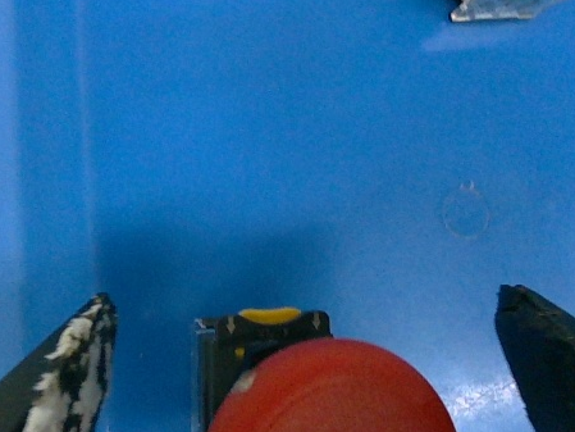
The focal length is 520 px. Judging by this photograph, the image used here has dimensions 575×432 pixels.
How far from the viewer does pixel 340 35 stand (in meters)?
0.160

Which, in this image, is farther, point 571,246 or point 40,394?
point 571,246

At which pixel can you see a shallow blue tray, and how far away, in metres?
(228,104), 0.149 metres

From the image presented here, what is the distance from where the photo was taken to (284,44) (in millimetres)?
155

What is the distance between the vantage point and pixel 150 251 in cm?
13.3

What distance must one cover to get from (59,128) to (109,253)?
34 mm

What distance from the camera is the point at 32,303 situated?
114 millimetres

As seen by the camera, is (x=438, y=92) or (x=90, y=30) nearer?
(x=90, y=30)

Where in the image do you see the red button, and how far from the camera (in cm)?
(332, 417), 7.4 cm

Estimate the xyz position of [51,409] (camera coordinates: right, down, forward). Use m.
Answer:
(-0.033, 0.027, 0.072)

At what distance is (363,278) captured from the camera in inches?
5.89

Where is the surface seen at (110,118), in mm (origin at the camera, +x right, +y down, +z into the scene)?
(-48, -26, 136)

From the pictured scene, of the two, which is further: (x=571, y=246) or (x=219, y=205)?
(x=571, y=246)

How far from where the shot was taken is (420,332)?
151 millimetres

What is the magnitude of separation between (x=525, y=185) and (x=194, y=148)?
0.106 meters

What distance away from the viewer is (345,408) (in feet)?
0.244

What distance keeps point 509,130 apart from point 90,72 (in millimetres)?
130

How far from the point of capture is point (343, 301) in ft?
0.483

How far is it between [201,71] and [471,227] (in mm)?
94
